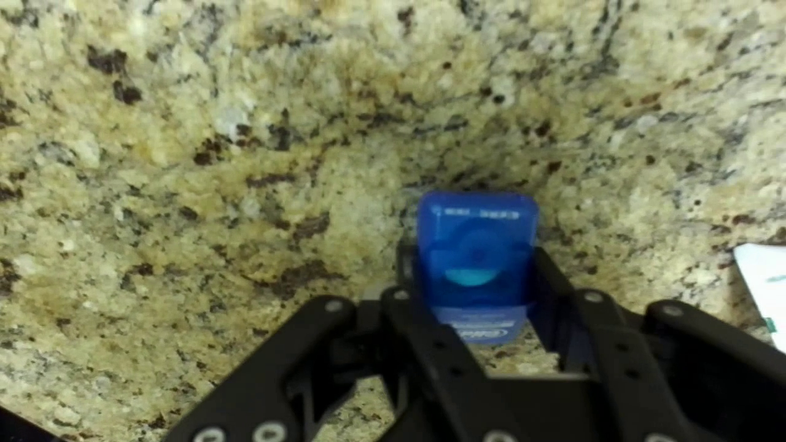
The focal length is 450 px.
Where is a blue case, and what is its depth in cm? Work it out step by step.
Position in the image: (478, 245)
Edges: (417, 264), (529, 270)
Apparent size = sqrt((529 - 417)^2 + (270 - 264)^2) = 112 px
Physical size: about 3.8 cm
Distance from the camera = focal length * physical size / apparent size = 450 * 3.8 / 112 = 15.3 cm
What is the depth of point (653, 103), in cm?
14.7
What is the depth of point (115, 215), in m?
0.17
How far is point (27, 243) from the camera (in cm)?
18.1
